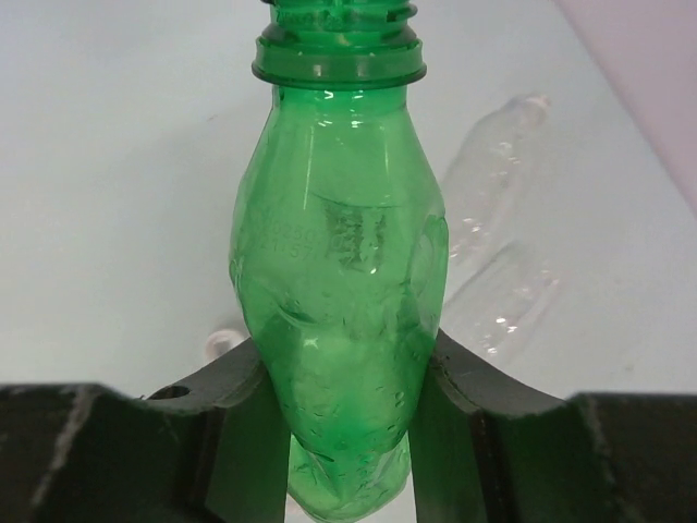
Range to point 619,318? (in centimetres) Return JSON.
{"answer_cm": 48.0}
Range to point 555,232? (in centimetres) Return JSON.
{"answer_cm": 47.1}
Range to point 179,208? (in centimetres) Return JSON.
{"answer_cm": 34.6}
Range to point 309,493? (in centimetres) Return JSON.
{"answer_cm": 12.6}
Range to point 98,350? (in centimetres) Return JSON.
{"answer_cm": 31.0}
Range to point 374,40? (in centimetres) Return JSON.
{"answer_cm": 7.4}
